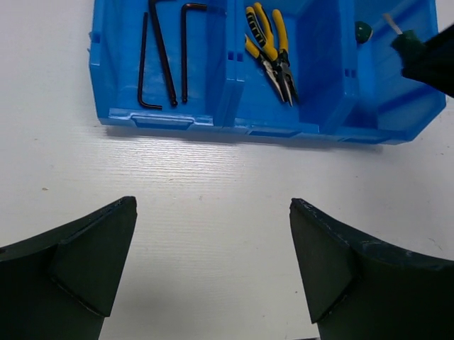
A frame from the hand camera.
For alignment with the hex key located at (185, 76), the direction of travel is left.
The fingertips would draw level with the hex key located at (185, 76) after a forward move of 11.2 in.
